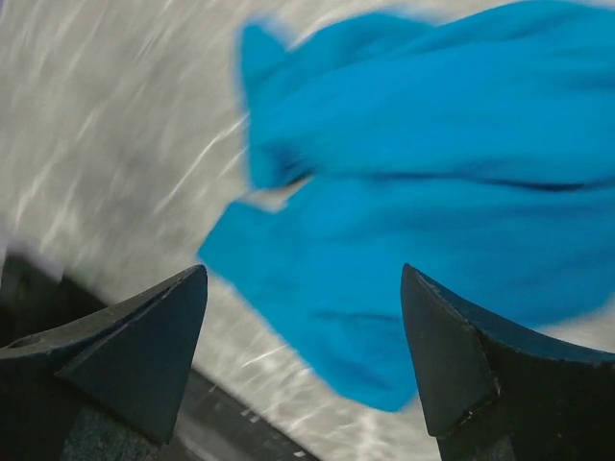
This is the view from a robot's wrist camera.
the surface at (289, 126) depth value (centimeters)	28.4
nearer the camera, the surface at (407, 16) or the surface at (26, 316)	surface at (407, 16)
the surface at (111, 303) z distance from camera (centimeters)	41.5
